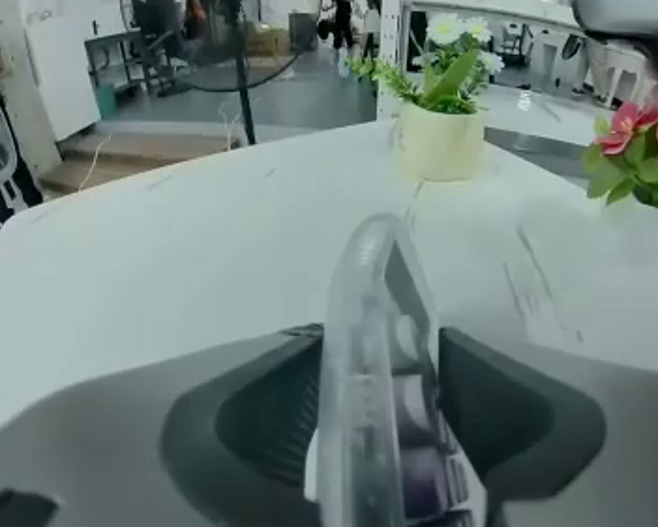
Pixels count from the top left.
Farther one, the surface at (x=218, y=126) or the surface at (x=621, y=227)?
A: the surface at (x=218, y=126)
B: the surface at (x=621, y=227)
A: the surface at (x=218, y=126)
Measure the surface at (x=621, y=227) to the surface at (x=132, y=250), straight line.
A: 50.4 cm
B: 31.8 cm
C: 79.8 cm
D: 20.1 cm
A: 50.4 cm
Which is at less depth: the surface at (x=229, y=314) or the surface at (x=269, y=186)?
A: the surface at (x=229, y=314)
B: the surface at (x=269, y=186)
A: the surface at (x=229, y=314)
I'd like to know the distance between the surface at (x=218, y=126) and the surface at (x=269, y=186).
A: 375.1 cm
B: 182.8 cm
B: 182.8 cm
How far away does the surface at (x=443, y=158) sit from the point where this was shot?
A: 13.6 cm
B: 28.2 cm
B: 28.2 cm
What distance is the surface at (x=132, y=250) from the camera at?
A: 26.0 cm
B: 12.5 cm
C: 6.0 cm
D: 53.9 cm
A: 26.0 cm
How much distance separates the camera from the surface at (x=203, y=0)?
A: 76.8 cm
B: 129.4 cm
A: 76.8 cm
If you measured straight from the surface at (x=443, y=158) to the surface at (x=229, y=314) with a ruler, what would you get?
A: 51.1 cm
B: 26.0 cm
B: 26.0 cm
